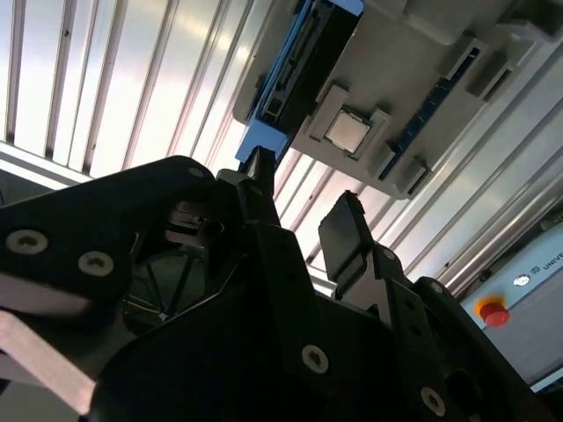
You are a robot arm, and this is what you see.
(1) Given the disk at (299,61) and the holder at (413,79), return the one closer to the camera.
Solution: The disk
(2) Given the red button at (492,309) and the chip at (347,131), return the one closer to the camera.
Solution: The chip
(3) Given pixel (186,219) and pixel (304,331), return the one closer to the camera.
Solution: Pixel (304,331)
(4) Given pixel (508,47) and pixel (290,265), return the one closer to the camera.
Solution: Pixel (290,265)
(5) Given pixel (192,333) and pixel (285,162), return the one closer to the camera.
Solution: Pixel (192,333)
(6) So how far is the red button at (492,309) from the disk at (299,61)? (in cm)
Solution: Approx. 38.0 centimetres
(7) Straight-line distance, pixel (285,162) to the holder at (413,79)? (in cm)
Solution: Approx. 14.6 centimetres
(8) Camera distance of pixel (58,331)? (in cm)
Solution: Approx. 6.1 centimetres
